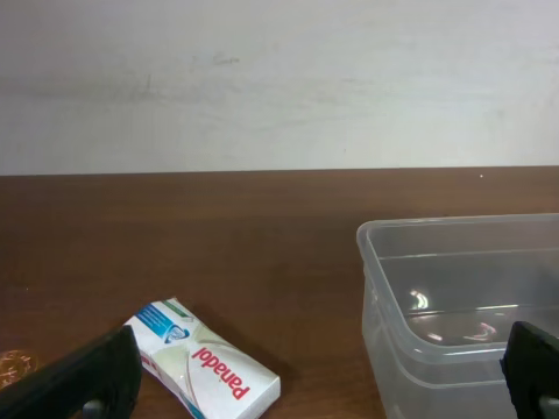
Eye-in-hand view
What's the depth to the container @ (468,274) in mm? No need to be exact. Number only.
328
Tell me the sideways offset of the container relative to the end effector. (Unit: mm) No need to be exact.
right by 124
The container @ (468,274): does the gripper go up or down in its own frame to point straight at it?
down
